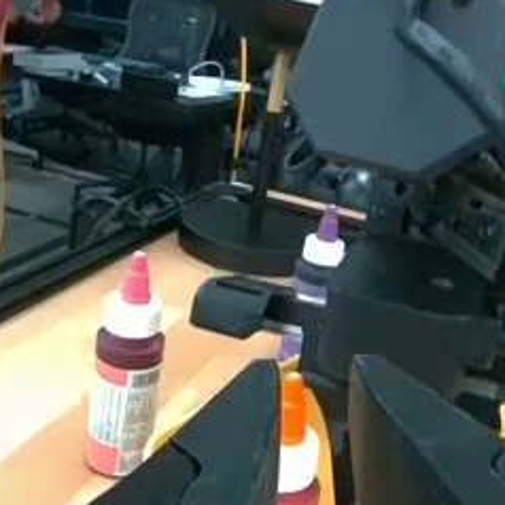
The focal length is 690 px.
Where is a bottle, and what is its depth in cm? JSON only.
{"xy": [130, 338], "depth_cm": 33.7}
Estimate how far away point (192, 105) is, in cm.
236.0
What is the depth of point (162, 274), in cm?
63.1
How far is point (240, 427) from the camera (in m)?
0.077
